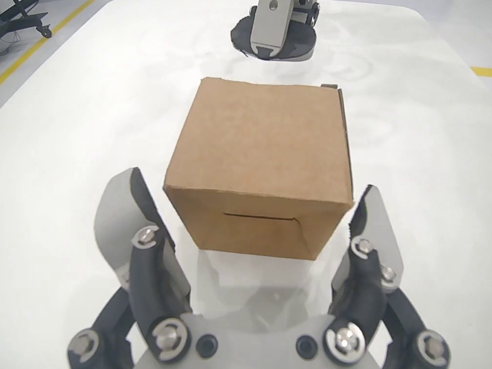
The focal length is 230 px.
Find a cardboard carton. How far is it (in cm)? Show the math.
Position in the image: (262, 150)
Endpoints: (170, 162), (351, 176)
Span in the image = √((351 - 170)² + (176 - 162)²) = 182 px
Physical span ≈ 7.9 cm
Depth = focal length × physical span / span in the image = 230 × 7.9 / 182 = 10.0 cm
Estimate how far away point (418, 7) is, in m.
1.914
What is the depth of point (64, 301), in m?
0.141
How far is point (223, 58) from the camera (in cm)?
30.6
